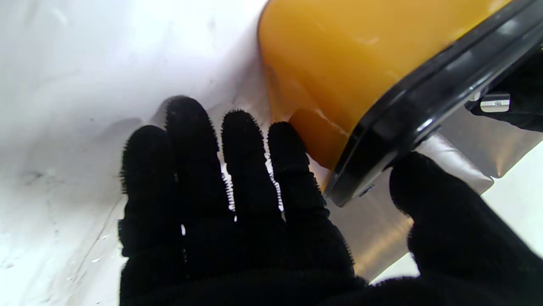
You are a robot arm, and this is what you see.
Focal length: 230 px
[request] Estimate the distance between the camera and the spot at x=284, y=229. Report lengths in cm. Round it.
[reply] About 9 cm.
[request] Estimate how far from the lens the spot at x=463, y=127 is. Report lengths in cm. Round it.
[reply] About 46 cm.
[request] Could you check if the spot at x=12, y=192 is closer to the camera than 6 cm? Write 1 for yes and 0 for no.
[reply] 0
[request] depth from camera for the spot at x=206, y=240
Report lengths in cm. Round it.
[reply] About 8 cm.
[request] From this vantage point, how far off is the spot at x=202, y=12 in cm? Round it.
[reply] About 8 cm.
[request] Is the spot at x=371, y=58 out past 4 cm from the camera? Write 1 for yes and 0 for no.
[reply] 1
[request] How much distance separates the camera from the spot at x=249, y=167 in cm? Round it.
[reply] About 10 cm.
